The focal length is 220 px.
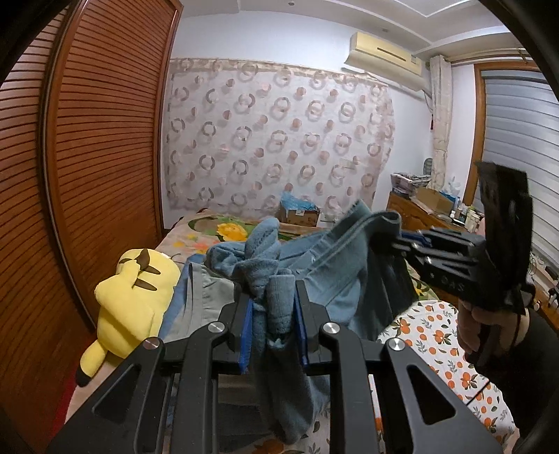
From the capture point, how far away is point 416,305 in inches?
17.27

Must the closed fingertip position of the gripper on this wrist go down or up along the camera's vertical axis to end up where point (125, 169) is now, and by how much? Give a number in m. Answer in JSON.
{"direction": "up", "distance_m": 0.317}

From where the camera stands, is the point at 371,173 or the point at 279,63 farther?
the point at 371,173

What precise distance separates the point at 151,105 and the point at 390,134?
212.9cm

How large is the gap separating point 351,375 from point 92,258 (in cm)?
83.2

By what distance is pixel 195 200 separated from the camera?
2063 millimetres

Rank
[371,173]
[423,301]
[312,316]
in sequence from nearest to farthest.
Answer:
[312,316] < [423,301] < [371,173]

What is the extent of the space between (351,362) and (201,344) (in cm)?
5.0

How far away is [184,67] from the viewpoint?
4.945ft

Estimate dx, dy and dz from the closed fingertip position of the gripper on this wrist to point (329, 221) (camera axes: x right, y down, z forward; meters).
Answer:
(0.564, -0.178, 2.054)

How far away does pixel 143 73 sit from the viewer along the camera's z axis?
0.631 metres

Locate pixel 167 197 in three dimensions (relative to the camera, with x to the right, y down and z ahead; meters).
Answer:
(-1.106, -0.391, 2.036)

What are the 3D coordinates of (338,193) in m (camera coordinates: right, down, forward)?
(0.639, -0.421, 2.092)

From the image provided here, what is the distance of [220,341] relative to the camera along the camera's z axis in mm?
70

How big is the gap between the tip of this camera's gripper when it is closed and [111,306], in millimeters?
492

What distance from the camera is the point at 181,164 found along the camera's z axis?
6.257 ft

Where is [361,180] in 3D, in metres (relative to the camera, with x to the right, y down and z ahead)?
(0.881, -0.557, 2.035)

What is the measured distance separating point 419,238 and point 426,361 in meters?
0.295

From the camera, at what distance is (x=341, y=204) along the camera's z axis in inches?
83.93

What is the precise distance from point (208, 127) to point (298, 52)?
1.161 meters

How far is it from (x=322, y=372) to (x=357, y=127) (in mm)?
2230

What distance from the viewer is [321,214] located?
216.8 cm

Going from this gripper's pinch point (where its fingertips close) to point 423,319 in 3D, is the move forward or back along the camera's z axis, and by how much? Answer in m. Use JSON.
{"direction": "forward", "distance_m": 0.264}

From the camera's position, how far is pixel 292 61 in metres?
1.555

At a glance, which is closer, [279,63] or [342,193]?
[279,63]

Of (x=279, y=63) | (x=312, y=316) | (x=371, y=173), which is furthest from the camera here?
(x=371, y=173)
